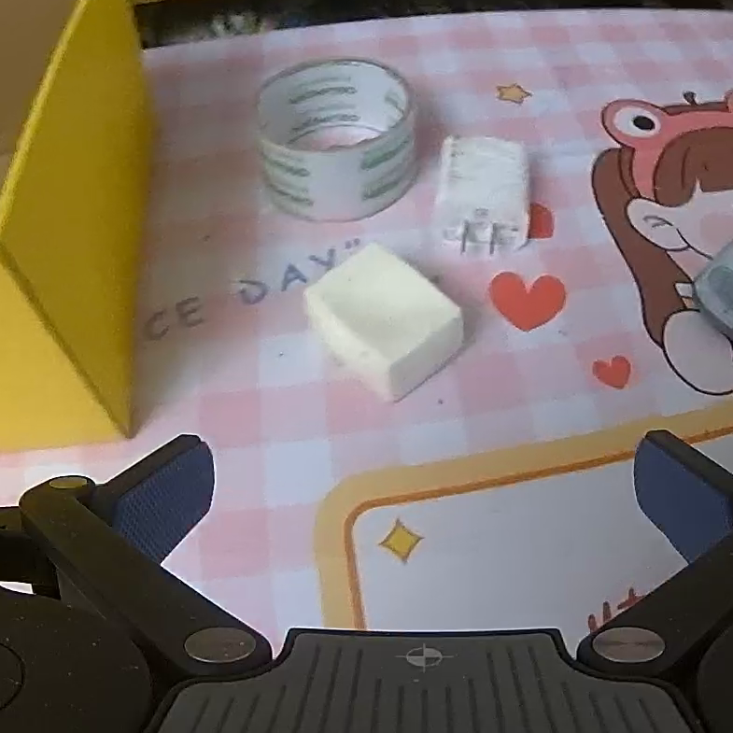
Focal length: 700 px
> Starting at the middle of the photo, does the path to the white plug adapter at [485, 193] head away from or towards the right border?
Towards.
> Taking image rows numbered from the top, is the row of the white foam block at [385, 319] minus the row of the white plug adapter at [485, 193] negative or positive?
Positive.
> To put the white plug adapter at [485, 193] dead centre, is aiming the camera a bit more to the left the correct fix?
No.
